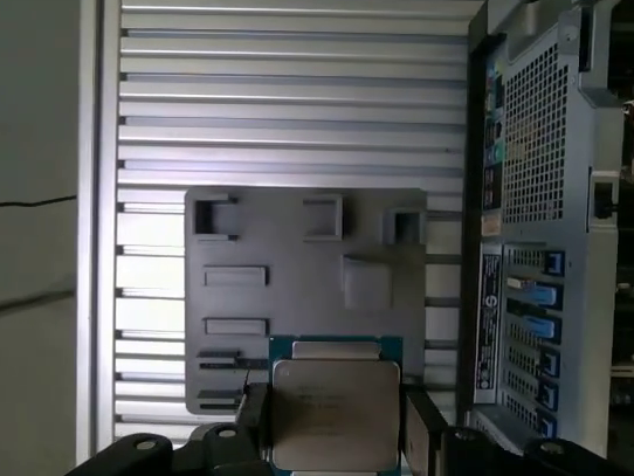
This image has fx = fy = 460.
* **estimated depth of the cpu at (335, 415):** 6.0in
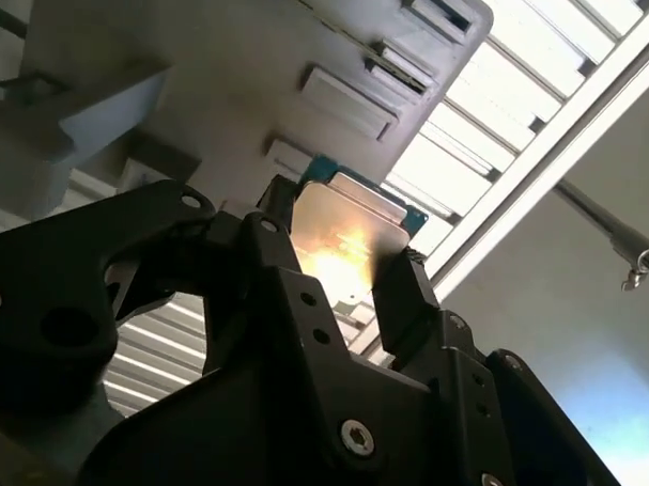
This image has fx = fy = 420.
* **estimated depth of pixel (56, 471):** 2.1in
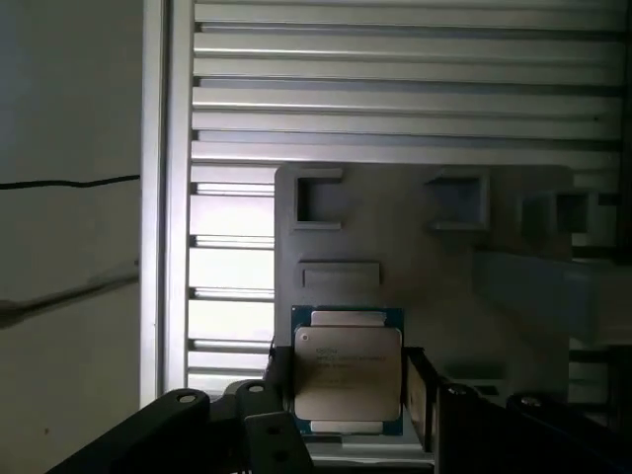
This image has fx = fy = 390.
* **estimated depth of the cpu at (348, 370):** 6.1in
